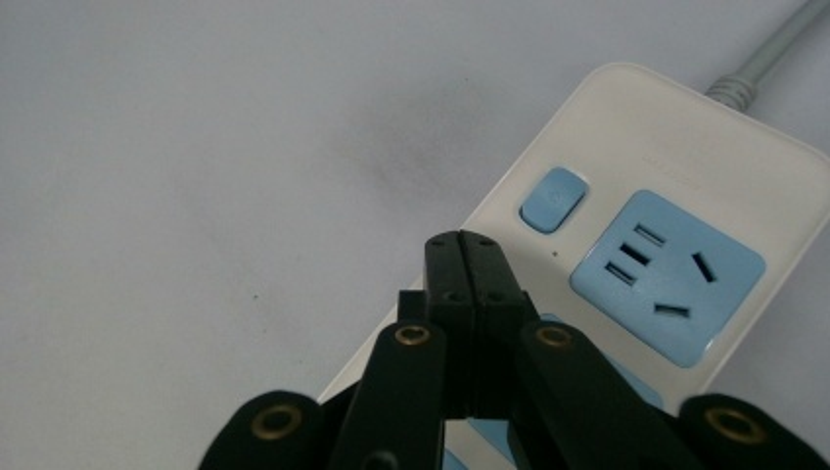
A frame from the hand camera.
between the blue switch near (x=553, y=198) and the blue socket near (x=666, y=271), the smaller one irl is the blue switch.
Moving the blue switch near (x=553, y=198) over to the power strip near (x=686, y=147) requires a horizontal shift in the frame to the right.
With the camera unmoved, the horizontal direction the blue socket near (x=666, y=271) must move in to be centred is left.
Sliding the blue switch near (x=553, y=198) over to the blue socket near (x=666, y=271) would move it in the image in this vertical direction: down.
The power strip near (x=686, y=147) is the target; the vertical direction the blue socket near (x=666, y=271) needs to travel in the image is up.
